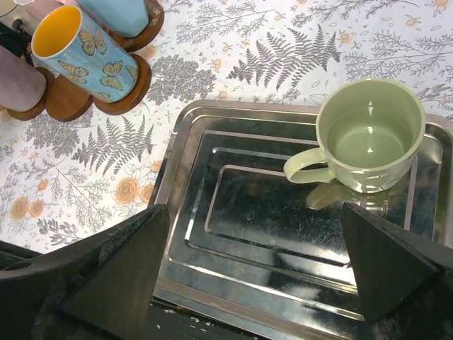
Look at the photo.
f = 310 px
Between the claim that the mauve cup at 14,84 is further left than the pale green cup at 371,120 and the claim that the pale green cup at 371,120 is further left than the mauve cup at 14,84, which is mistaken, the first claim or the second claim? the second claim
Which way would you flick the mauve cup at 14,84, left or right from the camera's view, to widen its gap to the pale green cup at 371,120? left
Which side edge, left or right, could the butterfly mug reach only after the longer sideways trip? right
